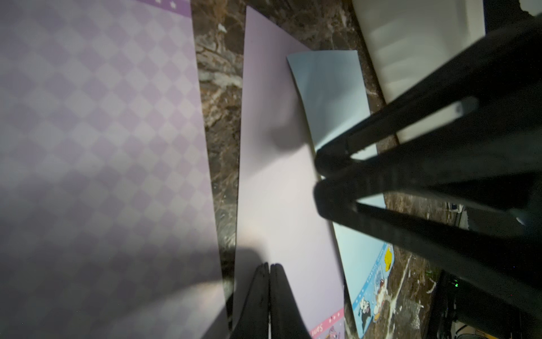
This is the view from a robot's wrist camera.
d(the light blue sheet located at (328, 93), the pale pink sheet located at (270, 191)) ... 8 centimeters
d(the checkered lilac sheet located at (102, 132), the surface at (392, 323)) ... 28 centimeters
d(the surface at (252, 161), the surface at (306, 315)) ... 10 centimeters
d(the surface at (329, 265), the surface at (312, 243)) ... 3 centimeters
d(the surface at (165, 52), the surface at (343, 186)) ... 8 centimeters
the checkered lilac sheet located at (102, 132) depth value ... 6 centimeters
